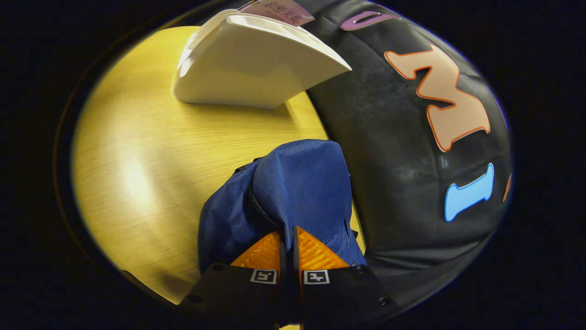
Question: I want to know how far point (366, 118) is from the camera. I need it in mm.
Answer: About 406 mm

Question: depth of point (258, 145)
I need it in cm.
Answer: About 24.2 cm

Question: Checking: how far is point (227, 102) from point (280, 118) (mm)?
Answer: About 139 mm

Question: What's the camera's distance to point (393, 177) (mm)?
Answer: About 400 mm

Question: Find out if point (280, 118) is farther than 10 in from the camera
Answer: Yes

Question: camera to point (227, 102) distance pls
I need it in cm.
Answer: About 21.1 cm

